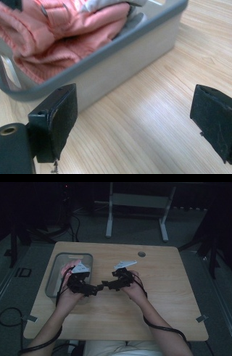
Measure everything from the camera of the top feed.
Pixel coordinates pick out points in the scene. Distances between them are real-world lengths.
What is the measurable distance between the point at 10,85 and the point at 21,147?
0.470 ft

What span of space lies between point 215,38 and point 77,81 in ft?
0.826

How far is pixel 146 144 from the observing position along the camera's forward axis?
19.0 cm

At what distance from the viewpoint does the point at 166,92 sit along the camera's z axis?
0.226m

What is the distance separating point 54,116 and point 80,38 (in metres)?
0.161

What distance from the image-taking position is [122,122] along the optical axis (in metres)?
0.211

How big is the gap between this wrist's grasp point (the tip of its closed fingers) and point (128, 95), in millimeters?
122

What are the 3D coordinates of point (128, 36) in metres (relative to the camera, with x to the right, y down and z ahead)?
(0.014, -0.058, 0.177)

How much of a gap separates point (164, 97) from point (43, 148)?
0.186m

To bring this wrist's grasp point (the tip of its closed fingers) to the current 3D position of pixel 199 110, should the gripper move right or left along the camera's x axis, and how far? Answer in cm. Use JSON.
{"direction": "right", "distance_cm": 3.5}

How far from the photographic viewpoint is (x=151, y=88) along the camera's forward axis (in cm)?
23.5

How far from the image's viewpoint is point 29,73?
194 mm

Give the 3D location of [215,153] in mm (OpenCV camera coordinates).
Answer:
(111, 74, 172)

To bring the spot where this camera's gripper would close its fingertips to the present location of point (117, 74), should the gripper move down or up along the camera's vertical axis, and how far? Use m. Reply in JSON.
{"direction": "up", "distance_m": 0.026}

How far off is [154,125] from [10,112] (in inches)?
8.78

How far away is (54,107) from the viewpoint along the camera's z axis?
68 mm

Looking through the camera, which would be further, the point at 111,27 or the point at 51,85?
the point at 111,27

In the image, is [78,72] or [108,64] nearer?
[78,72]

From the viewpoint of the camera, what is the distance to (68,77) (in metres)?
0.164

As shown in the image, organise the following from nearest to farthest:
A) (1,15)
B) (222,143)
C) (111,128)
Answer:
(222,143), (1,15), (111,128)

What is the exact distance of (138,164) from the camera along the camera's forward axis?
178 mm

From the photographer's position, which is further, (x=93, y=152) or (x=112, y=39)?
(x=112, y=39)

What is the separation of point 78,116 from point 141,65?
0.122 m

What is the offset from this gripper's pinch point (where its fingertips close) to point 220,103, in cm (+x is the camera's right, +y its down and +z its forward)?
(3.7, -0.1, -4.2)

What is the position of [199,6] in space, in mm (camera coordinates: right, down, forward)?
(180, -172, 333)

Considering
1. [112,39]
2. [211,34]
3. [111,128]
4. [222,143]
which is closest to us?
[222,143]

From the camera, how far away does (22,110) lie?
0.814 feet
